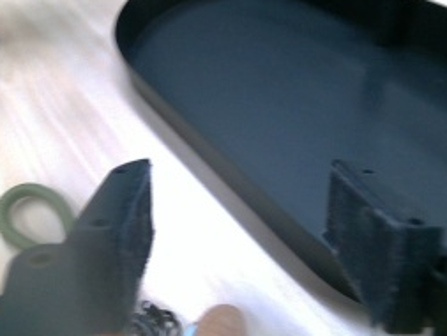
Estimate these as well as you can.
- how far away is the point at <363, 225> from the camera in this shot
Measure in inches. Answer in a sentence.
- The distance between the lens and the point at <363, 225> is 3.4 in.
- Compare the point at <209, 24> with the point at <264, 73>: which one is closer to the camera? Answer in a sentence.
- Of the point at <209, 24> and the point at <264, 73>, the lower depth value goes to the point at <264, 73>.
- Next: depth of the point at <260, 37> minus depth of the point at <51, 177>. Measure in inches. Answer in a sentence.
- The depth gap between the point at <51, 177> and the farther point at <260, 37> is 2.2 in.
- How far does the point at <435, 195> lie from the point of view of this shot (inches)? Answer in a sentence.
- Looking through the camera, the point at <435, 195> is about 7.2 in away.
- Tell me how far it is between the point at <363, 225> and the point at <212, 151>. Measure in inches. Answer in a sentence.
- The real-world distance between the point at <363, 225> and the point at <212, 151> is approximately 4.2 in.
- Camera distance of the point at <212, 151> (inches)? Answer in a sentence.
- The estimated depth of the point at <212, 151> from the camera is 7.2 in.
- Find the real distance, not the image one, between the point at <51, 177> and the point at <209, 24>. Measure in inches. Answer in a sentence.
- The real-world distance between the point at <51, 177> and the point at <209, 24> is approximately 6.4 in.
